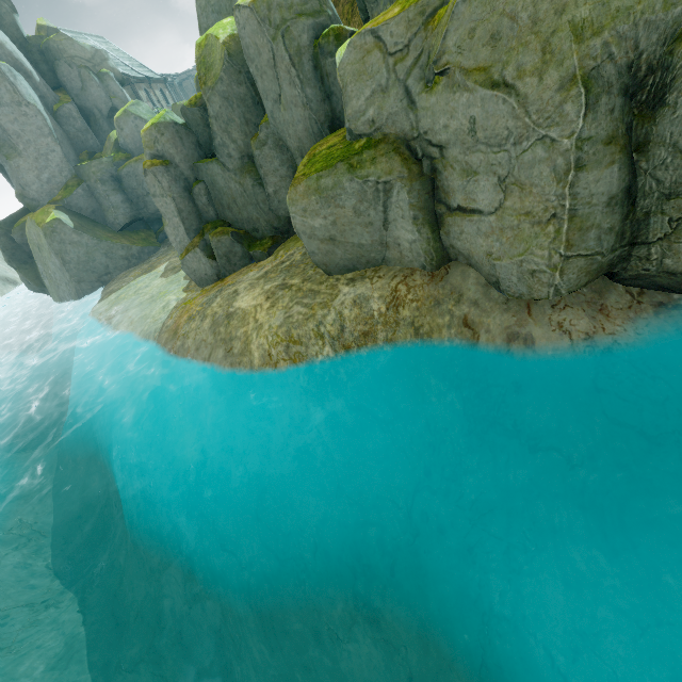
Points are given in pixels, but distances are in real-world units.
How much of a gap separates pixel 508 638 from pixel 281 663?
6409mm

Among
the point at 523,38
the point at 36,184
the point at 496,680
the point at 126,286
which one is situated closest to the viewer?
the point at 523,38

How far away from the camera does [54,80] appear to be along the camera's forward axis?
26922 millimetres

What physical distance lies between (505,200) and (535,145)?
0.96 meters

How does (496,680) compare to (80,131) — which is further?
(80,131)

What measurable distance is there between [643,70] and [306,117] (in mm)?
7112

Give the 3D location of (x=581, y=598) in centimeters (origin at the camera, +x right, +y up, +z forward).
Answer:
(360, -385, 511)

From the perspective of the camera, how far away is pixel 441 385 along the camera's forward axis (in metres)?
7.38

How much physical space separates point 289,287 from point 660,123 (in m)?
7.87

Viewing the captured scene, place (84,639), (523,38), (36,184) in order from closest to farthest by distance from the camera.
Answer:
(523,38) < (84,639) < (36,184)

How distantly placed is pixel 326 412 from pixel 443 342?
10.8ft

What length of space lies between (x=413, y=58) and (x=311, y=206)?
335 cm

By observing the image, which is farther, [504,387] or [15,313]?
[15,313]

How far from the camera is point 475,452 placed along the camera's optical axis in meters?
7.00

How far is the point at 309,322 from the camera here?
862cm

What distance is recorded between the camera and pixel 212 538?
9.00 m

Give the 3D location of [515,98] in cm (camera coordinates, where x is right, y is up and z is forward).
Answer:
(250, 347, 489)

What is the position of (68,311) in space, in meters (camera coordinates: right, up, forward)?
(-21.32, 2.29, 26.70)

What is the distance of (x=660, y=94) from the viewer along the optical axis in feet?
14.3

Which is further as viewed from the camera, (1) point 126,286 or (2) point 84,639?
(1) point 126,286

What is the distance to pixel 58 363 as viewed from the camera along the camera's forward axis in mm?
27203

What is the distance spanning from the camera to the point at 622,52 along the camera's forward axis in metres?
4.20

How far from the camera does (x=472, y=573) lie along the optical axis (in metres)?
6.38
